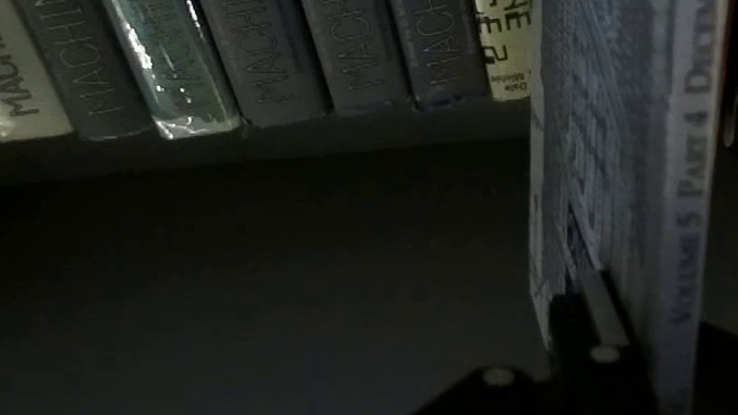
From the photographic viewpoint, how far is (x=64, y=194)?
60.2cm

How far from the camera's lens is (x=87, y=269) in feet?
1.64

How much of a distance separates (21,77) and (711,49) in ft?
1.21

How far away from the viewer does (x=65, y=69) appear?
0.39 metres

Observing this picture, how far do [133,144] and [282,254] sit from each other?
19.1 centimetres

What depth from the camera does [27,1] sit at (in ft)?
1.22

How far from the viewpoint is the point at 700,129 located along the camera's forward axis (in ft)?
0.32

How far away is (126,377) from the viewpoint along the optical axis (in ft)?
1.32

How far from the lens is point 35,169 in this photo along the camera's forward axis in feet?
2.04

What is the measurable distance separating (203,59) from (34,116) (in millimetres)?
93

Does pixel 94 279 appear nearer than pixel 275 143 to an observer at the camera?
Yes

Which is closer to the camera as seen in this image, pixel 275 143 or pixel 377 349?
pixel 377 349

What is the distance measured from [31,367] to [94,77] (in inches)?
6.17

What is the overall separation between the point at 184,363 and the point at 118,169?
10.12 inches

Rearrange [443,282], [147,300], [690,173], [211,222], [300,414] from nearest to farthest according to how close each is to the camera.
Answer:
[690,173]
[300,414]
[443,282]
[147,300]
[211,222]

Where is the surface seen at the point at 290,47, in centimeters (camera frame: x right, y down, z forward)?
(-3.6, -7.7, 37.1)

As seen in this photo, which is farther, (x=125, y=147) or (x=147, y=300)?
(x=125, y=147)

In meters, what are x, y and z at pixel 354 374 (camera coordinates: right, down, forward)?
(-0.006, 0.083, 0.374)

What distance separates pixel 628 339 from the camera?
12.3 cm

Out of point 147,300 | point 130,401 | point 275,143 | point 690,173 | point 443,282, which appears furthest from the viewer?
point 275,143

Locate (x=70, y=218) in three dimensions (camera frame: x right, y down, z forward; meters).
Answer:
(-0.207, 0.008, 0.568)

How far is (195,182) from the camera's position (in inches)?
23.08

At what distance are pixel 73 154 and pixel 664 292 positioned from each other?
57.1cm
